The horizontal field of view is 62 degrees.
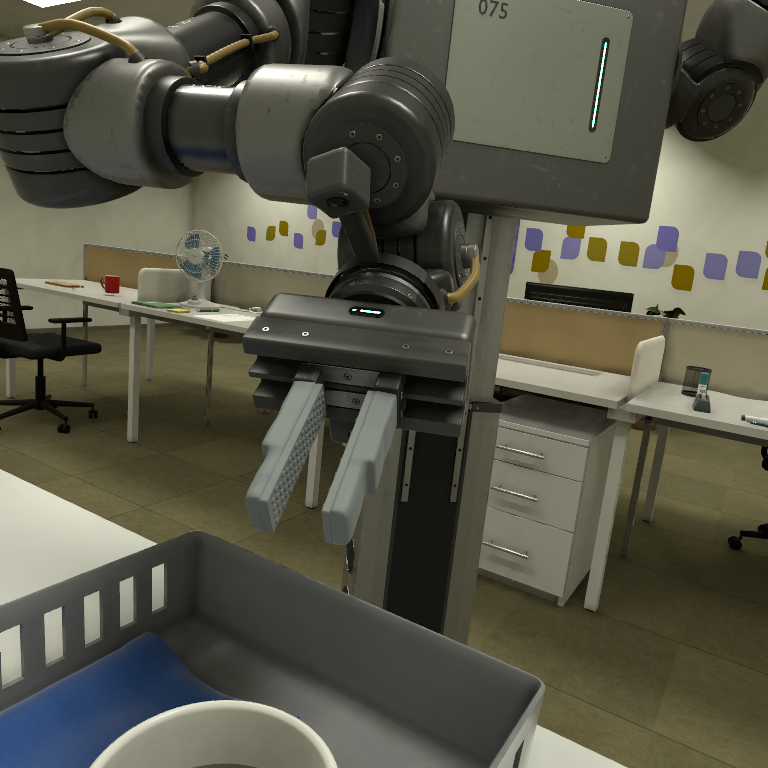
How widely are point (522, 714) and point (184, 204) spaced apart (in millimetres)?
8147

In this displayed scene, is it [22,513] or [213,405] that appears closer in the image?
[22,513]

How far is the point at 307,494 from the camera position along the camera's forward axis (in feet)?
9.170

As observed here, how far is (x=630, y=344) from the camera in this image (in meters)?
2.522

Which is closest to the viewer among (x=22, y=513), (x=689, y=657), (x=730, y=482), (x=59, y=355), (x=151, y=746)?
(x=151, y=746)

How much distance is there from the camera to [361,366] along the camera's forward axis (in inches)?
12.10

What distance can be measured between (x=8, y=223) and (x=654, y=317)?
5959mm

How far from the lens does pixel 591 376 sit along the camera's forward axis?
2.417m

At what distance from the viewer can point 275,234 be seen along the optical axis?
7168 millimetres

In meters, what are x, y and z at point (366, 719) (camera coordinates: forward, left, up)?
(0.368, 0.010, -0.193)

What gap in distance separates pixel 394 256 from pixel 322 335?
70 mm

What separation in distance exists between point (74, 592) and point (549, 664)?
1.780 meters

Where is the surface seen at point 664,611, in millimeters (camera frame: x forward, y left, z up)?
(2240, -982, -797)

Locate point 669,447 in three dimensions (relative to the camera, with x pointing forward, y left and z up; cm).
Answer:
(451.5, -201.5, -44.8)

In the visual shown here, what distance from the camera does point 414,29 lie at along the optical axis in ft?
2.251

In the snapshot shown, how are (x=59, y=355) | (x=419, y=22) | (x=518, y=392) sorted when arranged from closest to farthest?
(x=419, y=22) → (x=518, y=392) → (x=59, y=355)

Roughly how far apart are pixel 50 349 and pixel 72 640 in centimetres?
340.4

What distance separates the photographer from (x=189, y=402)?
14.381 feet

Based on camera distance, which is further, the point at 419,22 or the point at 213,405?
the point at 213,405

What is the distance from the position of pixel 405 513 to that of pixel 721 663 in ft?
4.985

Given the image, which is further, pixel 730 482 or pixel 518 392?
pixel 730 482

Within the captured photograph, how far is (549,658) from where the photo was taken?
1.897 metres

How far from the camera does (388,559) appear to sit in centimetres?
103.2
